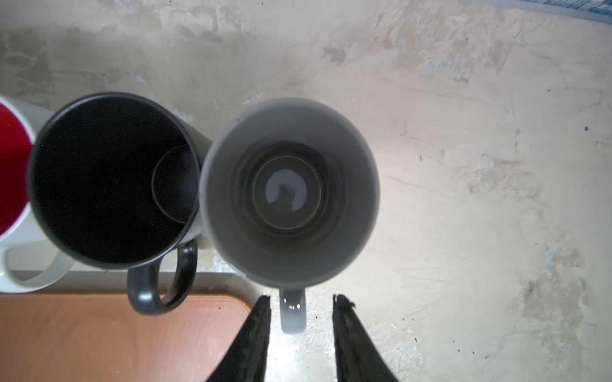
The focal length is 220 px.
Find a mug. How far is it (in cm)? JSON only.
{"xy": [118, 157], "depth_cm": 14.0}
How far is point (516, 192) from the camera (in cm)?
23.2
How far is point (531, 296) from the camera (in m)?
0.23
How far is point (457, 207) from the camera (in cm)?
22.6
